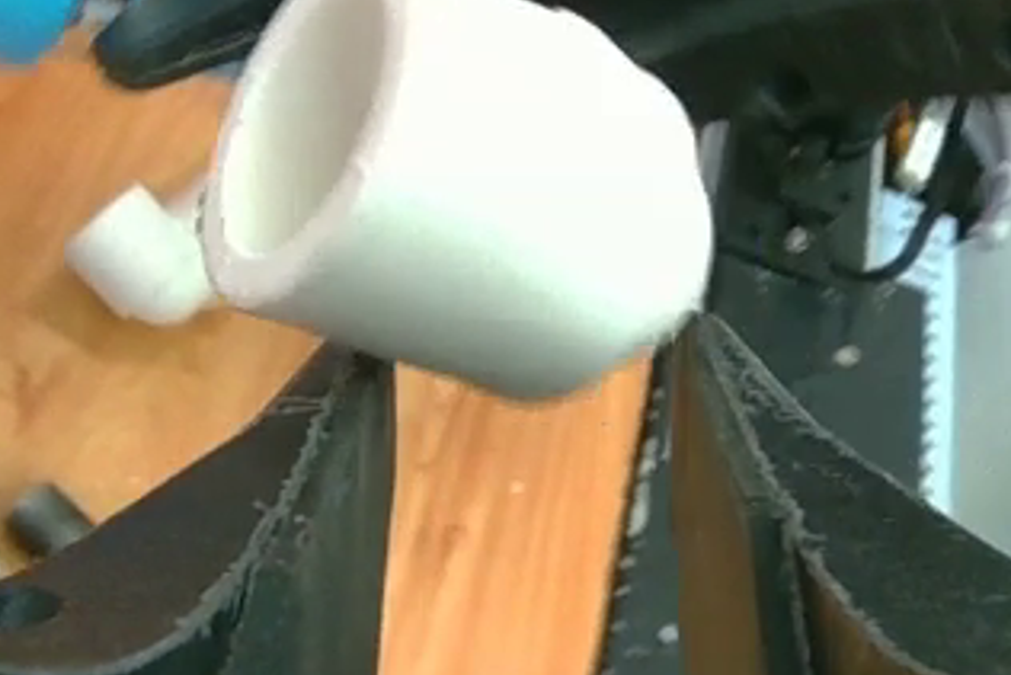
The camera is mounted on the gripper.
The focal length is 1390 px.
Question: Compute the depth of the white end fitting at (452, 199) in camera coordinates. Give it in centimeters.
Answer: 10.8

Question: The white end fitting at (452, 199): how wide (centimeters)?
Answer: 3.2

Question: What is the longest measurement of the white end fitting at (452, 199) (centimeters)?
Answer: 4.5

